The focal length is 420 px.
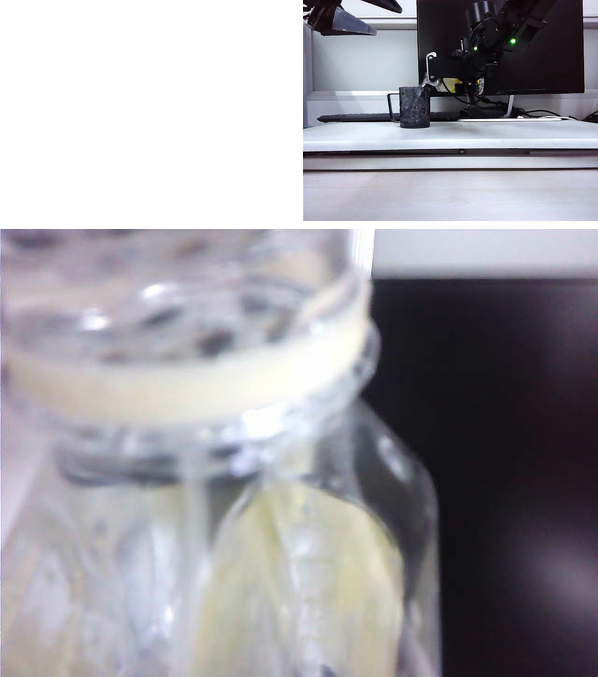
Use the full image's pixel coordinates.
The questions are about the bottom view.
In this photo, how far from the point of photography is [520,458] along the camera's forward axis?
18.7cm

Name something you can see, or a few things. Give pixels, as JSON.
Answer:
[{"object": "bottle", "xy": [216, 510]}]

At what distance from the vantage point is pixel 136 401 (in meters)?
0.240

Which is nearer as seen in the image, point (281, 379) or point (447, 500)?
point (447, 500)

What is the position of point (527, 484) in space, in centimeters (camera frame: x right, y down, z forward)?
(9.8, 1.5, 18.7)

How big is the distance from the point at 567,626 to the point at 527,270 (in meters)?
0.156

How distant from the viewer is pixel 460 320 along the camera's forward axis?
193 millimetres

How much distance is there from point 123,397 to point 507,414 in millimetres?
199

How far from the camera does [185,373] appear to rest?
243mm

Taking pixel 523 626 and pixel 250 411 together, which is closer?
pixel 523 626

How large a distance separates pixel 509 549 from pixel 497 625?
0.035 metres

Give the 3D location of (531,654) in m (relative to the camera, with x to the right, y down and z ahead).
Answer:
(0.100, 0.090, 0.189)

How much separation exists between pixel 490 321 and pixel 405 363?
40 mm

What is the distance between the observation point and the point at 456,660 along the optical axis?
198 millimetres

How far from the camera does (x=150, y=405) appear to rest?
0.241 m

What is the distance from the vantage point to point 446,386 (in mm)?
195

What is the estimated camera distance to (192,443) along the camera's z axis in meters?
0.237
